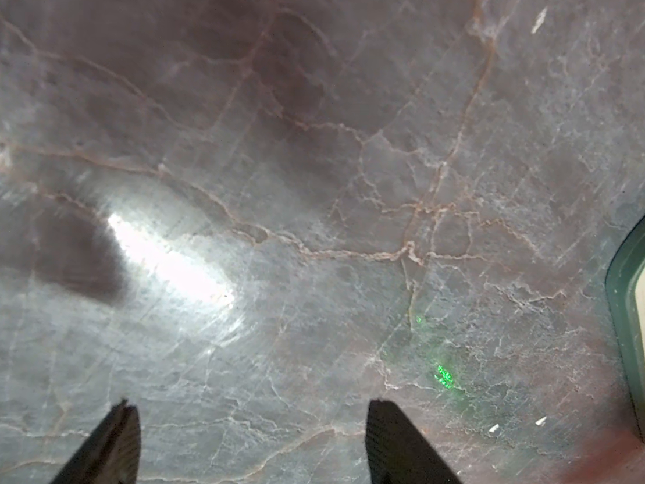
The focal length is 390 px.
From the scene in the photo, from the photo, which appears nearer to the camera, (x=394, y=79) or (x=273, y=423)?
(x=394, y=79)

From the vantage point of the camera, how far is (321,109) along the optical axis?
0.325 feet

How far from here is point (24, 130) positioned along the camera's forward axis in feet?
0.230

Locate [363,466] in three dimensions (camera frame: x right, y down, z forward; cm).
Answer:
(1.9, 11.1, 22.9)

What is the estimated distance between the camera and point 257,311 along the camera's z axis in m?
0.129

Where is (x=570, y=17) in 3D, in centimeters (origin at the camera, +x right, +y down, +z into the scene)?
(6.9, -6.0, 11.9)

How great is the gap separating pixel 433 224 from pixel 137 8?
0.111 meters

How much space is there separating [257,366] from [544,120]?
4.88 inches

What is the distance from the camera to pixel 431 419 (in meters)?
0.231

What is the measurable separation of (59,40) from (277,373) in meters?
0.124

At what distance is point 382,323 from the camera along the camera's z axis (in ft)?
0.536

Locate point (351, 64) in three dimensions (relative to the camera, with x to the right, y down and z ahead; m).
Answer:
(0.007, -0.041, 0.096)

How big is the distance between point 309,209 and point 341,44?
0.043m

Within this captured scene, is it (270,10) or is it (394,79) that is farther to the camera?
(394,79)

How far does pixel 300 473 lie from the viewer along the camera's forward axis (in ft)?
0.669

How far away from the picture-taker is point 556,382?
275 mm

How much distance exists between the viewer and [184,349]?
0.407 feet

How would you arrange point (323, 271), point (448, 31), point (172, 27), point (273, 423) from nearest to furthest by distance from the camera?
1. point (172, 27)
2. point (448, 31)
3. point (323, 271)
4. point (273, 423)

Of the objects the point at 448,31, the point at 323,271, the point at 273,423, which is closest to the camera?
the point at 448,31

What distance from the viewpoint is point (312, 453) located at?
0.198 m

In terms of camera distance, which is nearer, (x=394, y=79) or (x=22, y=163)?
(x=22, y=163)

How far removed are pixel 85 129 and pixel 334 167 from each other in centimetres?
6.4

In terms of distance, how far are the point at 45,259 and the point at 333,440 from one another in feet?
0.512
